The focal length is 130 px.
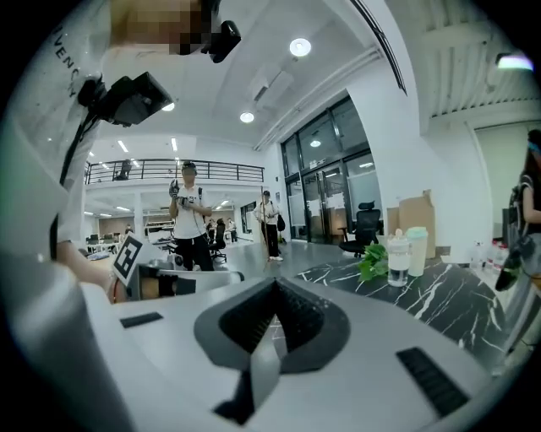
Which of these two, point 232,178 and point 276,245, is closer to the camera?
point 276,245

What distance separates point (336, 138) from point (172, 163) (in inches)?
235.33

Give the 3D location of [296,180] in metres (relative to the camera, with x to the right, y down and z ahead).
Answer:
(0.866, -1.364, 4.907)

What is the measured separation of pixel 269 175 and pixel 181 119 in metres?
4.357

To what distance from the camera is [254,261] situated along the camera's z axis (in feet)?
10.085

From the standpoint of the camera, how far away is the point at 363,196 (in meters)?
2.934

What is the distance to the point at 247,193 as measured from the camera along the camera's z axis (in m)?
5.493

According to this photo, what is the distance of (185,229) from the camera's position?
1.288 metres

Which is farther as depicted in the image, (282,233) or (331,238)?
(282,233)

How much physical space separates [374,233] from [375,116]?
2745 mm

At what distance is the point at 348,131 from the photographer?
3065 millimetres

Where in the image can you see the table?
(423, 296)

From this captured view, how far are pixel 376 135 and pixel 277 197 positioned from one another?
13.059 feet

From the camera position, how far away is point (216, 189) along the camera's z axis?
4.629 metres

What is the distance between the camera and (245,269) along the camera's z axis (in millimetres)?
2537

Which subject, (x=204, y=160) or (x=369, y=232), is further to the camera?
(x=204, y=160)

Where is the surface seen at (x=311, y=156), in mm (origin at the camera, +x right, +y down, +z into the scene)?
(1351, -2120, 4327)

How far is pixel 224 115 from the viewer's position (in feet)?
13.157
